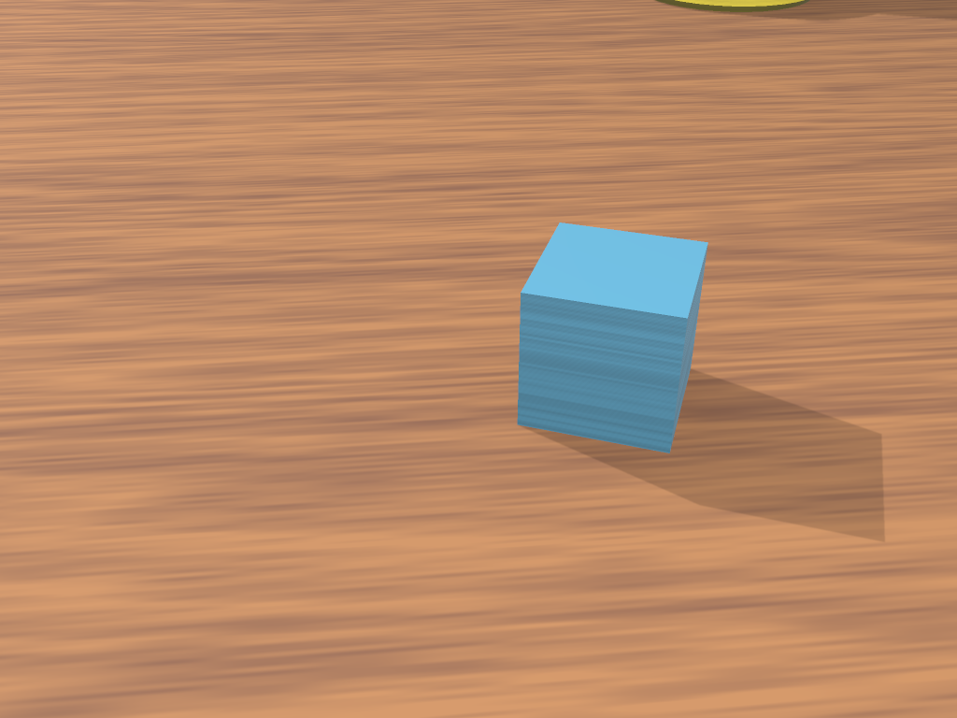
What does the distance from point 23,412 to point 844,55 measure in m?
0.403

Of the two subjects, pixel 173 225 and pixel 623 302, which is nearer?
pixel 623 302

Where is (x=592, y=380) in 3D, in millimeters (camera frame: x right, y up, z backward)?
(26, -5, -228)

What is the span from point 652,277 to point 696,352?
48 millimetres

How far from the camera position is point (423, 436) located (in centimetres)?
23.8

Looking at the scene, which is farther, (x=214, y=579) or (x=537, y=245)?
(x=537, y=245)

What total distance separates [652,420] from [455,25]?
1.164 feet

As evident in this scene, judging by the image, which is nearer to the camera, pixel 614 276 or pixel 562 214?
pixel 614 276

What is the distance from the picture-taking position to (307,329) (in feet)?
0.912

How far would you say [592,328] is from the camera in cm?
22.1

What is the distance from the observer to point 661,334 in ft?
0.710

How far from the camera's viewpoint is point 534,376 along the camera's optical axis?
0.233m

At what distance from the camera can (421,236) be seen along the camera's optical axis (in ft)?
1.065

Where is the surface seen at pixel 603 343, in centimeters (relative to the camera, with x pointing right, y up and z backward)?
(2.7, 0.3, -22.2)

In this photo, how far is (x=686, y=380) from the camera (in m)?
0.251

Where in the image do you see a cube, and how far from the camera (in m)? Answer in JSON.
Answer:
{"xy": [609, 335], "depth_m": 0.221}

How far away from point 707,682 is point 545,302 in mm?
86

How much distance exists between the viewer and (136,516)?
0.215 metres
